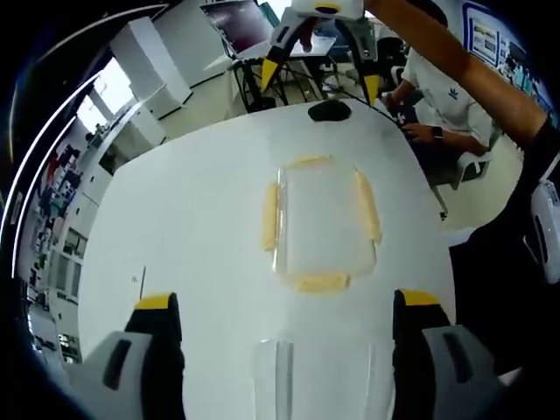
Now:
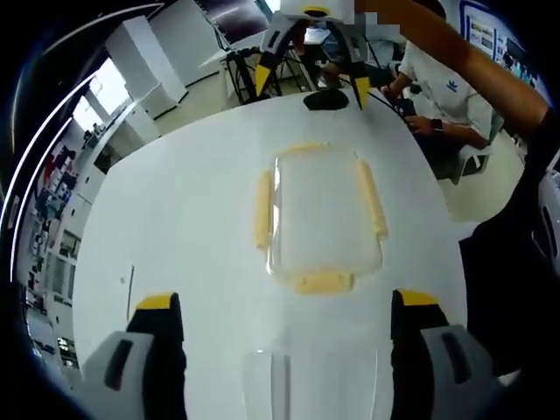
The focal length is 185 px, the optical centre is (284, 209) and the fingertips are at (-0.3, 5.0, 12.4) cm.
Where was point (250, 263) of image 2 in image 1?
[255, 266]
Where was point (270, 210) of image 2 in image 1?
[277, 218]
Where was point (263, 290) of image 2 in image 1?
[268, 290]
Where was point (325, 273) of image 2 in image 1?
[324, 275]
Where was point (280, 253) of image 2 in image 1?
[286, 256]
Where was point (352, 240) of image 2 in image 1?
[349, 245]
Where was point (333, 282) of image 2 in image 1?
[331, 282]
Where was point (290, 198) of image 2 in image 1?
[295, 206]
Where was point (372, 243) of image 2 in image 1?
[367, 249]
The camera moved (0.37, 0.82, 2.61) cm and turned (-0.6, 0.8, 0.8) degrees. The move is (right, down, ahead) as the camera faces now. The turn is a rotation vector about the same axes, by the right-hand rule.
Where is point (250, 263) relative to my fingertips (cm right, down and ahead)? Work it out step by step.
Same point in image 1: (255, 266)
Lens distortion: small
With the camera's turn undone = (255, 266) rotated by (0.6, -0.8, -0.8) degrees = (253, 264)
Parallax in x = 253 - 250 = 3 px, too small to triangulate
Depth: about 22.7 cm
Right of the camera: about -4.3 cm
Down from the camera: about 7.0 cm
From the fingertips = (right, down, depth) - fingertips = (-4.3, 7.0, 22.7) - (-0.3, 5.0, 12.4) = (-4.0, 2.0, 10.3) cm
Is that point where the fingertips would close? no
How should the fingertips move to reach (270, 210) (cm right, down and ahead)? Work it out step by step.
Same point in image 1: (277, 218)
Lens distortion: small
With the camera's turn undone = (277, 218) rotated by (0.6, -0.8, -0.8) degrees = (275, 216)
Parallax in y = 216 - 210 = 6 px, too small to triangulate
Depth: about 25.1 cm
Right of the camera = (x - centre x) * depth / focal length = (270 - 284) * 25.1 / 185 = -1.9 cm
Down from the camera = (y - centre y) * depth / focal length = (210 - 209) * 25.1 / 185 = 0.1 cm
From the fingertips = (right, down, depth) - fingertips = (-1.9, 0.1, 25.1) - (-0.3, 5.0, 12.4) = (-1.6, -4.9, 12.7) cm
Is that point where the fingertips would close? no
